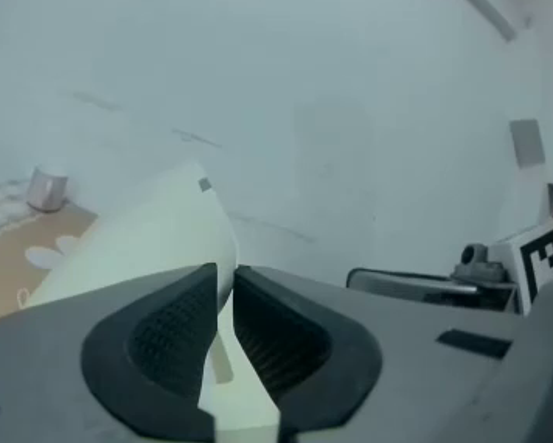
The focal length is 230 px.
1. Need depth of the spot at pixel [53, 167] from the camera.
I'd say 43.7 cm.
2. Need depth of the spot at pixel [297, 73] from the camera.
I'd say 54.8 cm.
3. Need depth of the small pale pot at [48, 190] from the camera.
I'd say 35.0 cm.
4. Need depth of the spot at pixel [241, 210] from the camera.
I'd say 59.9 cm.
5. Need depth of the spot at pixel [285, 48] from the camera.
I'd say 52.2 cm.
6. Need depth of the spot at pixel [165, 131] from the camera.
I'd say 49.7 cm.
